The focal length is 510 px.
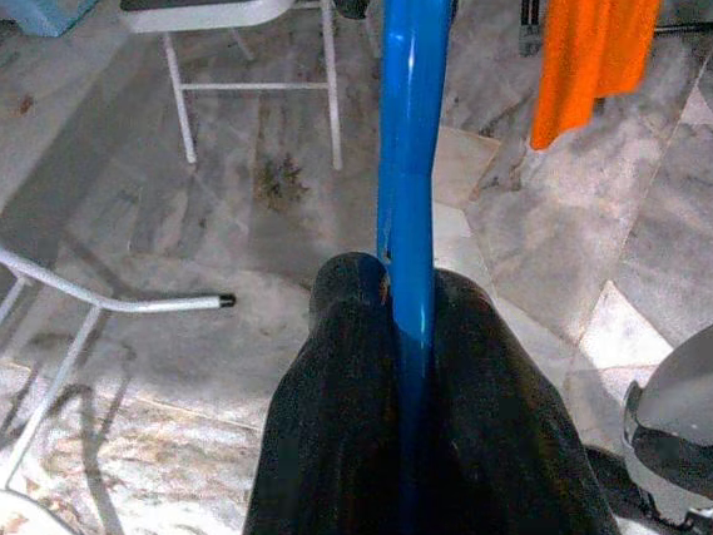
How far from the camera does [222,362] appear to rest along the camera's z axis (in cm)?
87.9

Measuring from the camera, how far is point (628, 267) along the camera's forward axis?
2.842ft

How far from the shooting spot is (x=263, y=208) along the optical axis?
1.02m

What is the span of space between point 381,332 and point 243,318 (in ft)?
2.86

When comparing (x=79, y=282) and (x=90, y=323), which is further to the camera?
(x=79, y=282)

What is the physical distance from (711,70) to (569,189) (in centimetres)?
46.1

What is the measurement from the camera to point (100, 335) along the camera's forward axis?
94.8cm

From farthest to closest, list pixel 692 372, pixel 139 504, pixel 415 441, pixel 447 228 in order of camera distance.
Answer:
1. pixel 447 228
2. pixel 139 504
3. pixel 692 372
4. pixel 415 441

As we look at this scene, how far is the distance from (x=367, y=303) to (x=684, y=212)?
1.02m

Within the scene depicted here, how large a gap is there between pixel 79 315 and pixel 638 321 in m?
1.00

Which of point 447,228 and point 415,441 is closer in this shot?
point 415,441

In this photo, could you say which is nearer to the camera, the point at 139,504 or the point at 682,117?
the point at 139,504

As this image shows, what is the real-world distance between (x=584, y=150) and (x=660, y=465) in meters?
0.73

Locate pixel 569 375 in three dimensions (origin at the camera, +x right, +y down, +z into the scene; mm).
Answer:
(332, 168, 783)

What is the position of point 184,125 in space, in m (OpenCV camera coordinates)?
(-0.359, -0.297, 1.057)

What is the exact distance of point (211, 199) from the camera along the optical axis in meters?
1.05

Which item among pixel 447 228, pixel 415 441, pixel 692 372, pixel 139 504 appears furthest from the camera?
pixel 447 228

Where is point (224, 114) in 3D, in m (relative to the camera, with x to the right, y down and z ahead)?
(-0.305, -0.356, 1.173)

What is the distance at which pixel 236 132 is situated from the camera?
1.14 metres

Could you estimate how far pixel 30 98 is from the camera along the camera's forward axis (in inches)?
52.73

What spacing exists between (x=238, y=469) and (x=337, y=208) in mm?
502

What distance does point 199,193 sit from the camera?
1.06m

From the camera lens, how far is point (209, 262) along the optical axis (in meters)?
0.97
